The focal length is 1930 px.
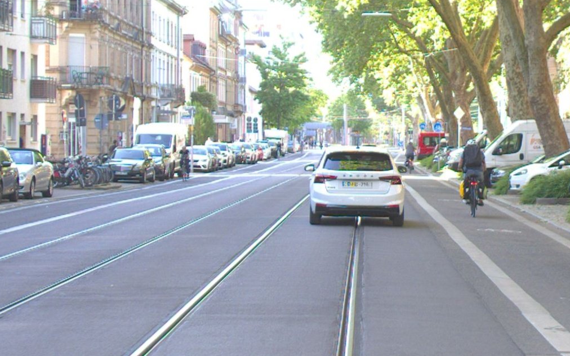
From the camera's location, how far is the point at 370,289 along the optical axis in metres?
19.3

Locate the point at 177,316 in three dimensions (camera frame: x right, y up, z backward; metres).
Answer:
(-0.91, -1.17, -16.48)

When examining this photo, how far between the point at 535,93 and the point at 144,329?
186 feet

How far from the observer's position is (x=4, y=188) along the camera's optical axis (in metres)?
48.8

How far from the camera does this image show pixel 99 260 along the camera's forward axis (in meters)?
23.7

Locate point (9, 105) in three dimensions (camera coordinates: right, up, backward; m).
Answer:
(-11.29, 2.97, -79.88)

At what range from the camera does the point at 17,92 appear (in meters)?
77.9

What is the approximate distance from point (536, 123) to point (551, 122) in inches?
20.3

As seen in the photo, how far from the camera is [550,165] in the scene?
183 ft

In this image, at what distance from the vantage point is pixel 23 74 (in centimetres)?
7848

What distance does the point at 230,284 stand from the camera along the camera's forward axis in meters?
20.1

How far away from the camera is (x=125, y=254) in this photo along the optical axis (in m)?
25.0

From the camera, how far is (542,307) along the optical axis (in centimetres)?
1788

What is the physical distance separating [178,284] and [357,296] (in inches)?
85.6

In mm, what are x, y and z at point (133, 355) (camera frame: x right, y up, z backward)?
(-1067, -1238, -13670)
